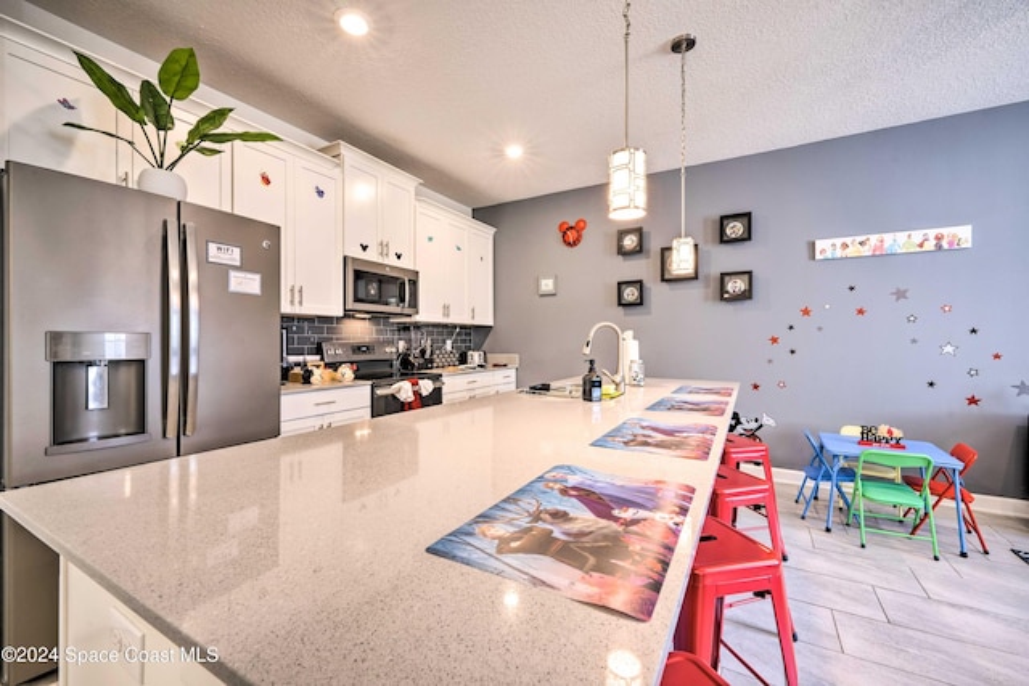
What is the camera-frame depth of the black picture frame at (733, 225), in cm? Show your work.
Edges: (718, 227), (751, 227)
Real size parallel to the image plane ≈ 28.3 cm
Apparent size = 751 − 718 = 33 px
Focal length ≈ 420 px
Depth = focal length × real size ÷ apparent size = 420 × 28.3 ÷ 33 = 360.2 cm
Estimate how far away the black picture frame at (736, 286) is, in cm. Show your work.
Edges: (719, 286), (752, 286)
Real size parallel to the image plane ≈ 28.6 cm
Apparent size = 752 − 719 = 33 px
Depth = focal length × real size ÷ apparent size = 420 × 28.6 ÷ 33 = 364.0 cm
